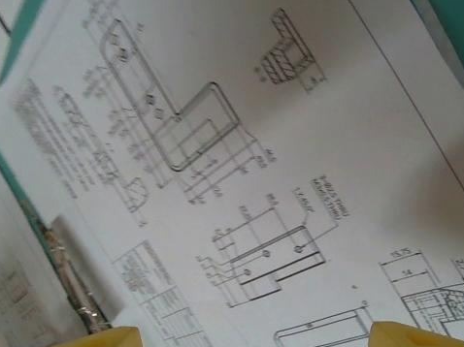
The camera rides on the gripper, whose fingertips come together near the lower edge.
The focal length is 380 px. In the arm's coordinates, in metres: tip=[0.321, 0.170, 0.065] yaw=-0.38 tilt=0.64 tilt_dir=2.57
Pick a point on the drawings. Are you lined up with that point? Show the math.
Drawings: pixel (227, 160)
Spot straight below the gripper: (339, 262)
Error right in the image ≈ -0.046 m
Error up in the image ≈ 0.030 m
Image right, in the arm's axes = (cos(yaw), sin(yaw)) = (cos(-0.38), sin(-0.38)) = (0.929, -0.371)
Image up, in the arm's axes = (-sin(yaw), cos(yaw)) = (0.371, 0.929)
Move = error right * image right + error up * image up = -0.046 * (0.929, -0.371) + 0.030 * (0.371, 0.929) = (-0.032, 0.045) m
New position = tip + move = (0.321, 0.170) + (-0.032, 0.045) = (0.289, 0.215) m
Length of the move = sqrt((-0.032)^2 + 0.045^2) = 0.055 m
Lined up (within 0.02 m)? 0.055 >= 0.02, so no
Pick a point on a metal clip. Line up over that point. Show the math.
Metal clip: pixel (81, 292)
Spot straight below the gripper: (339, 262)
Error right in the image ≈ -0.171 m
Error up in the image ≈ -0.071 m
Image right, in the arm's axes = (cos(yaw), sin(yaw)) = (cos(-0.38), sin(-0.38)) = (0.929, -0.371)
Image up, in the arm's axes = (-sin(yaw), cos(yaw)) = (0.371, 0.929)
Move = error right * image right + error up * image up = -0.171 * (0.929, -0.371) + (-0.071) * (0.371, 0.929) = (-0.185, -0.003) m
New position = tip + move = (0.321, 0.170) + (-0.185, -0.003) = (0.136, 0.167) m
Length of the move = sqrt((-0.185)^2 + (-0.003)^2) = 0.185 m
Lined up already (within 0.02 m)? 0.185 >= 0.02, so no
